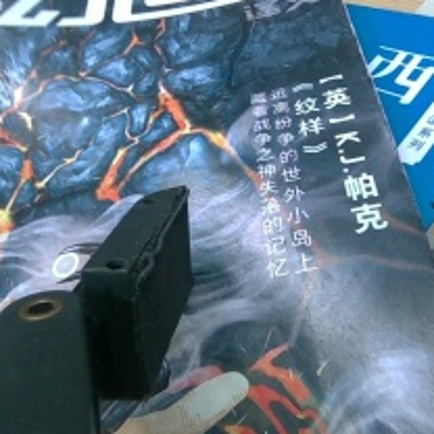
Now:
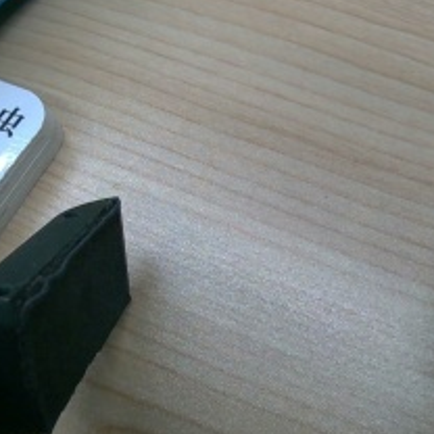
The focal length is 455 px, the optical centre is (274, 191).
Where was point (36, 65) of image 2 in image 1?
out of view
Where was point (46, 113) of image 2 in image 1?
out of view
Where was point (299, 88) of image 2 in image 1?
out of view
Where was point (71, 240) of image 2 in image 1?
on the gripper
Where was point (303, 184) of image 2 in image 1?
out of view
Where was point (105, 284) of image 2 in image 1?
on the gripper
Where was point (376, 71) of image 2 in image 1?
out of view
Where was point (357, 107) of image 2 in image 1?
out of view
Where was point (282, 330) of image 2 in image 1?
out of view
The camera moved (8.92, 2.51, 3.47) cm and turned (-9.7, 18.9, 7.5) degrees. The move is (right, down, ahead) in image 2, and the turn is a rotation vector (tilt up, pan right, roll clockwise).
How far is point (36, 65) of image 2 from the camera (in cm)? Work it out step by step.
Same point in image 1: out of view, so can't triangulate
Depth ~ 13.0 cm
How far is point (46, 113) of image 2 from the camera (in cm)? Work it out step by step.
Same point in image 1: out of view, so can't triangulate
Depth ~ 11.1 cm
